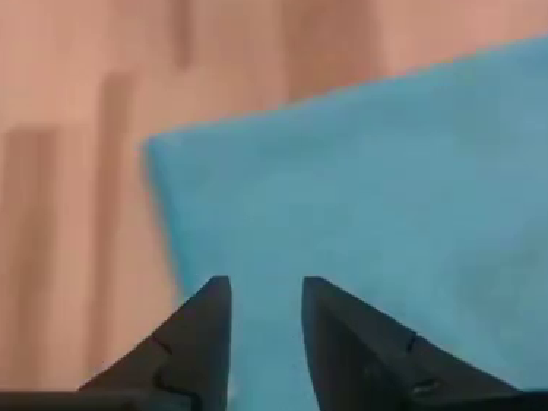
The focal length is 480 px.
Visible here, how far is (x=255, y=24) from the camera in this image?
228 millimetres

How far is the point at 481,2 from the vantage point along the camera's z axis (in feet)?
0.78

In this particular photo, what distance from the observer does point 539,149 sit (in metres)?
0.21

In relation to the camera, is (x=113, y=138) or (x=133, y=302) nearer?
(x=133, y=302)

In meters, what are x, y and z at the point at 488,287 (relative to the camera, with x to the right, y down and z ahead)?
(0.082, 0.032, 0.191)

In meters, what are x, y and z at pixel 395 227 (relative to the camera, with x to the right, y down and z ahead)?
(0.048, 0.009, 0.197)

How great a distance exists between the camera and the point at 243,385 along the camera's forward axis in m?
0.17

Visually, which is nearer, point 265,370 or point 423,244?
point 265,370

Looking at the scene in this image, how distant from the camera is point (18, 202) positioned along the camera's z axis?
0.19 metres

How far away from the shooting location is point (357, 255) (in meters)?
0.19

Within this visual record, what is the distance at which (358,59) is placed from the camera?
224mm

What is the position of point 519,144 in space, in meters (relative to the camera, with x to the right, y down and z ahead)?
(0.103, -0.026, 0.213)

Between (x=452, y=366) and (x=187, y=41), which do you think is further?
(x=187, y=41)

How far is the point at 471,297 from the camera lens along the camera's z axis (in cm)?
18.9

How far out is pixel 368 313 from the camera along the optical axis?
86mm

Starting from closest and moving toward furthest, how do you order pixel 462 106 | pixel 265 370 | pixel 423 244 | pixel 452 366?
pixel 452 366, pixel 265 370, pixel 423 244, pixel 462 106

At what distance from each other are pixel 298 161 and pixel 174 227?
0.06m

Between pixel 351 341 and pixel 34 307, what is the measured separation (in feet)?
0.48

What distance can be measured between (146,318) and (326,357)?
109 mm

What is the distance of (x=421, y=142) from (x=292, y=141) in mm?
55

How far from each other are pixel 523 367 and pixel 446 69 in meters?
0.13

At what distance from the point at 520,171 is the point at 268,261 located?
0.367ft

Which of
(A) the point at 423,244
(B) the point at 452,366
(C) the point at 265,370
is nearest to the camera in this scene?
(B) the point at 452,366
